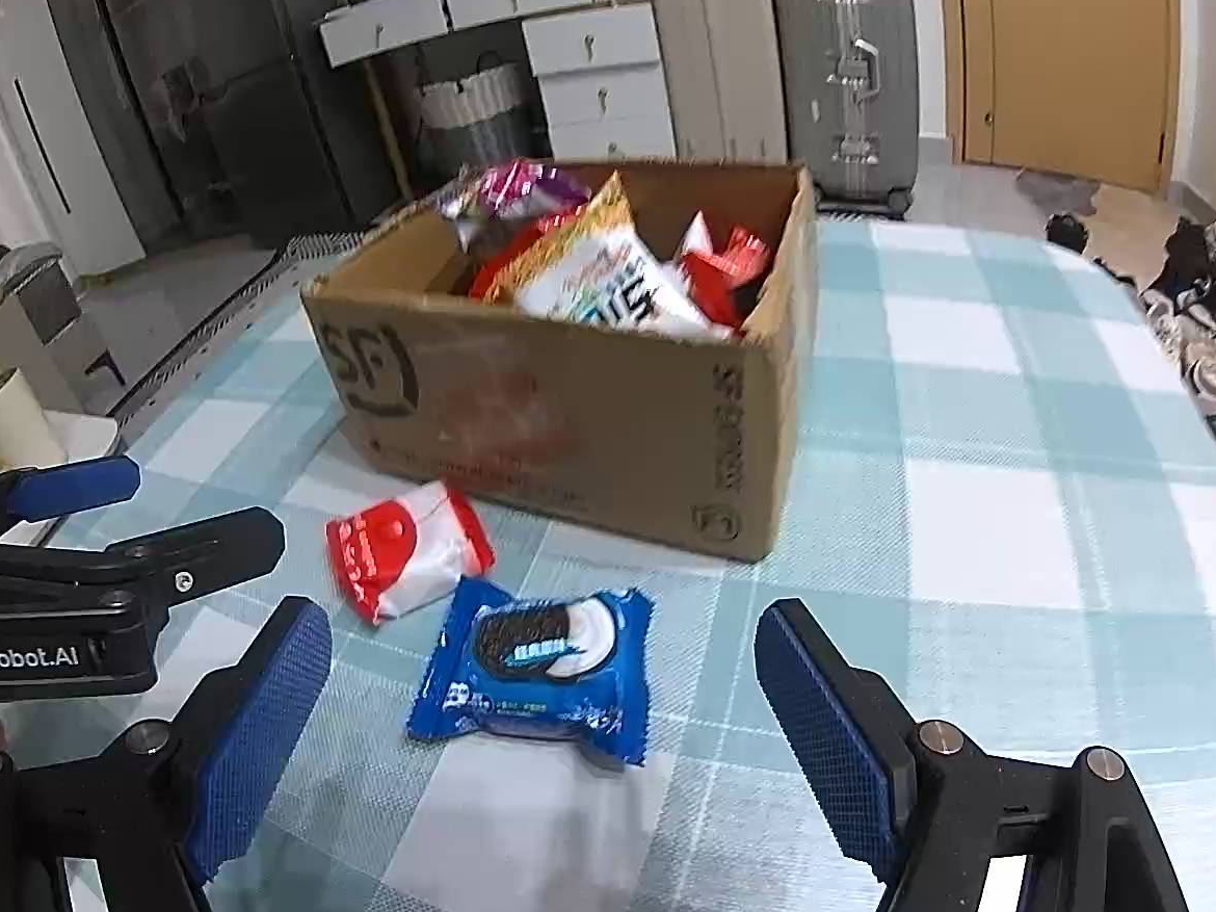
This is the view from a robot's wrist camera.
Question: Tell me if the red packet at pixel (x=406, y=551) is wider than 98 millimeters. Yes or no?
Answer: No.

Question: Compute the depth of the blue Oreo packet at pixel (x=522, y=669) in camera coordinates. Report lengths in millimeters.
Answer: 189 millimeters.

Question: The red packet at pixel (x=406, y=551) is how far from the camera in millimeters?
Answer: 244 millimeters.

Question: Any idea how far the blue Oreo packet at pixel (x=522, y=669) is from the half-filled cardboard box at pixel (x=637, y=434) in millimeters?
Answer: 84 millimeters.

